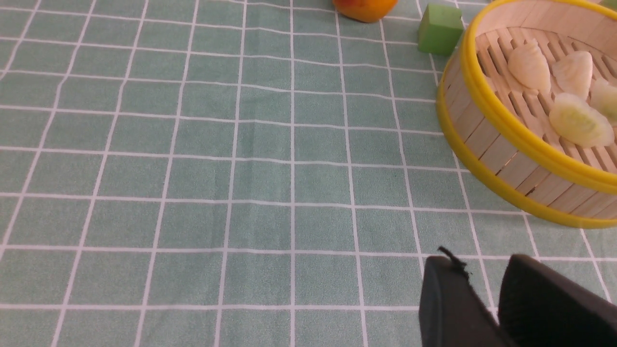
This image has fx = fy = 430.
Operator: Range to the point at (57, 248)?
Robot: About 0.298 meters
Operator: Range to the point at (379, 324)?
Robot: About 0.297 meters
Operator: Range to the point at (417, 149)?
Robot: About 0.384 meters
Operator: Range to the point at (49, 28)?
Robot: About 0.411 meters
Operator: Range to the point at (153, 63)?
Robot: About 0.402 meters
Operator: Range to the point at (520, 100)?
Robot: About 0.394 meters
